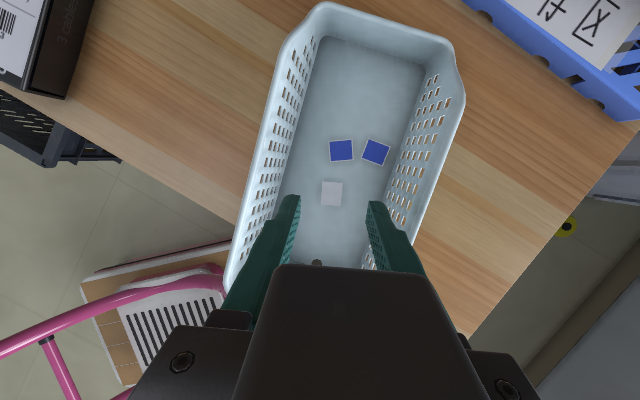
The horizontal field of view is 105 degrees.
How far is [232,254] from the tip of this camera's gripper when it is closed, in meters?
0.099

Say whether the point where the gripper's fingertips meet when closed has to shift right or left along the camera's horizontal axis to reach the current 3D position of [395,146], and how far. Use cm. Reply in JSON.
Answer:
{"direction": "right", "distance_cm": 7.4}

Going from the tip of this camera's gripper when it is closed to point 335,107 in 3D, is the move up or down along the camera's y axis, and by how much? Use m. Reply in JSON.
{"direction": "up", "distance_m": 0.106}

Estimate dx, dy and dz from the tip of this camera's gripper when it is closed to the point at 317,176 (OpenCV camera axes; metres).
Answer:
(-0.012, -0.033, 0.112)

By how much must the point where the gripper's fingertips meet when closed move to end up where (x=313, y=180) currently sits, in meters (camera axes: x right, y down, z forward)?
(-0.017, -0.028, 0.113)

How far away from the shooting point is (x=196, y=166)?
0.284m

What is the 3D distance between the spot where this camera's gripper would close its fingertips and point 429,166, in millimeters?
91

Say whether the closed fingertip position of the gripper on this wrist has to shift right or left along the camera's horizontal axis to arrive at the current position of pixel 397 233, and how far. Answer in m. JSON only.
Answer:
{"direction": "right", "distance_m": 0.030}

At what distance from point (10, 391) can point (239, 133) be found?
2061mm

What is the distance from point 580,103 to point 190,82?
0.415 metres

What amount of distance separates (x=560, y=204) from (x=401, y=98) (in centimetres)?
21.6

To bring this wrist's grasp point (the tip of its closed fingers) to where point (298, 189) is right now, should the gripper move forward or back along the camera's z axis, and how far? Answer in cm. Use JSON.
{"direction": "forward", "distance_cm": 11.6}

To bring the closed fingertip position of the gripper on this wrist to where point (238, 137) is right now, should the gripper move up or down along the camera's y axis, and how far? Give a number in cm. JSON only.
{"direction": "up", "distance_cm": 7.6}

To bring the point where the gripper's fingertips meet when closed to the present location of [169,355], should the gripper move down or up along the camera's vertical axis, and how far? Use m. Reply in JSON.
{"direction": "down", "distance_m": 0.027}

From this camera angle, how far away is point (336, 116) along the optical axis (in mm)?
269

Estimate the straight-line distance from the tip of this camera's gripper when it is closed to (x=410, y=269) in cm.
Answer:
7.7

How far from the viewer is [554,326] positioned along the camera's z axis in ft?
3.641

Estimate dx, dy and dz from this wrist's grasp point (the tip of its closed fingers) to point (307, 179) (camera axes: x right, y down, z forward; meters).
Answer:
(-0.023, -0.029, 0.113)

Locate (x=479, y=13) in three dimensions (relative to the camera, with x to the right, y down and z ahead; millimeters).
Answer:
(161, -188, 250)

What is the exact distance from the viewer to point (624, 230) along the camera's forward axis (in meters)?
1.029
